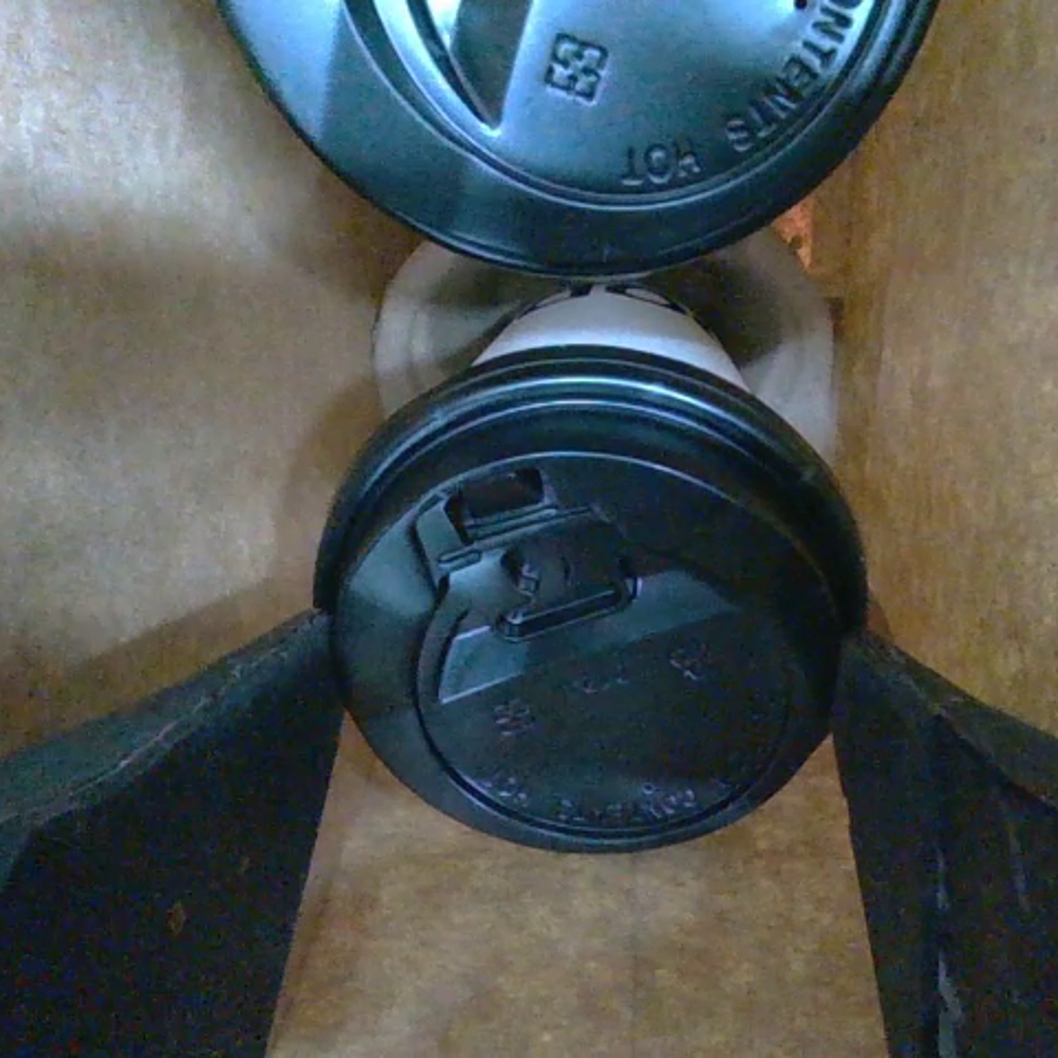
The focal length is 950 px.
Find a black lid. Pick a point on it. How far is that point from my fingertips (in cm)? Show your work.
Where the fingertips would meet: pixel (585, 638), depth ≈ 14.9 cm
Black lid: pixel (589, 583), depth ≈ 13.0 cm
Ahead = object depth - fingertip depth = 13.0 - 14.9 = -1.9 cm
Right of the fingertips ≈ 0.1 cm
Down from the fingertips ≈ -1.0 cm
Total distance = √(ahead² + right² + down²) = √((-1.9)² + 0.1² + (-1.0)²) = 2.1 cm
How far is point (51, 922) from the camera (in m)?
0.071
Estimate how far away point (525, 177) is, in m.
0.126
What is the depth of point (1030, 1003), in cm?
7.1
